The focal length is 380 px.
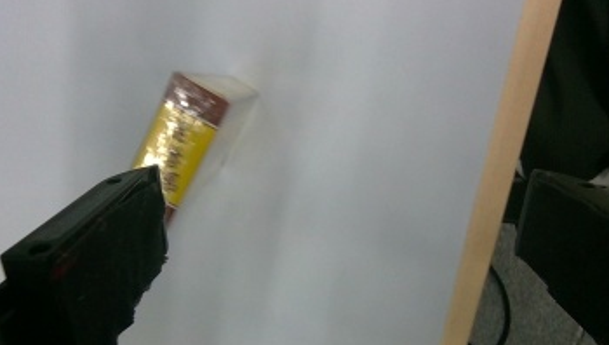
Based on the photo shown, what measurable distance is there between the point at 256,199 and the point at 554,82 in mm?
243

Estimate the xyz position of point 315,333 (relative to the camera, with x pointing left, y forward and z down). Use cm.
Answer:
(-0.9, 30.0, 12.8)

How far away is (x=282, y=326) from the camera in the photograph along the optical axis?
29.8cm

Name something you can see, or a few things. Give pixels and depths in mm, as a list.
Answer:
- box (192, 136): 143 mm

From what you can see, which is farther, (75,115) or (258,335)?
(258,335)

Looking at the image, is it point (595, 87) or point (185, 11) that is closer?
point (185, 11)

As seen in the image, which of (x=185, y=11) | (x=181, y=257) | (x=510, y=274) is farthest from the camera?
(x=510, y=274)

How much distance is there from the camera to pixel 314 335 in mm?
300

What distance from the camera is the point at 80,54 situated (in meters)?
0.252

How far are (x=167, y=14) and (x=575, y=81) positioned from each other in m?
0.302

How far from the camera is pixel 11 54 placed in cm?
25.1

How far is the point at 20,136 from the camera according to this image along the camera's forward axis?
10.35 inches

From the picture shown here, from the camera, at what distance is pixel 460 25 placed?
0.250m

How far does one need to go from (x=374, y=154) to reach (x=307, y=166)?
0.049 metres

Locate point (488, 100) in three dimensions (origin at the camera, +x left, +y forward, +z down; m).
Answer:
(-0.128, 0.261, -0.050)

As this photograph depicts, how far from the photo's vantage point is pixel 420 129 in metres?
0.265

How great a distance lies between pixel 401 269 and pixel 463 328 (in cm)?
8.1

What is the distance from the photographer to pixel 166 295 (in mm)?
290
